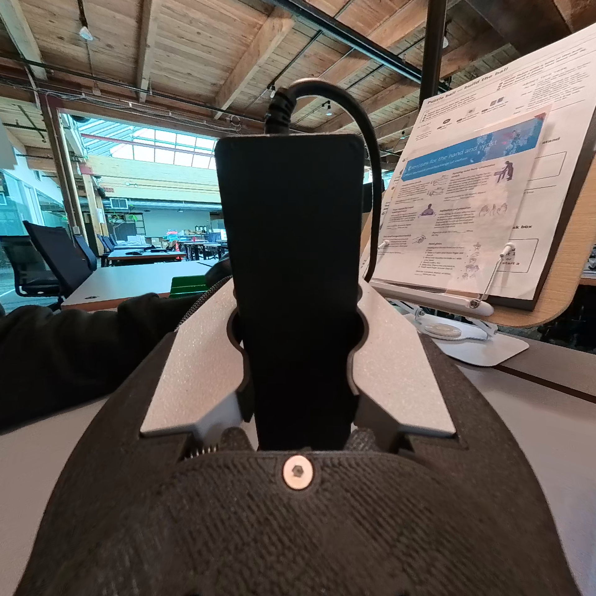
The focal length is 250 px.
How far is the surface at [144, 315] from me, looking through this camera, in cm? 33.7 centimetres
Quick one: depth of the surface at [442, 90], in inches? 150.4 inches
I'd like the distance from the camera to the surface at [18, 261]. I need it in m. 2.748 metres
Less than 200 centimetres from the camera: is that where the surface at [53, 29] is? nope
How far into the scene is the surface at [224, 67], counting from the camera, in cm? 386.3 centimetres
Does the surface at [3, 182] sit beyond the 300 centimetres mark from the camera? yep
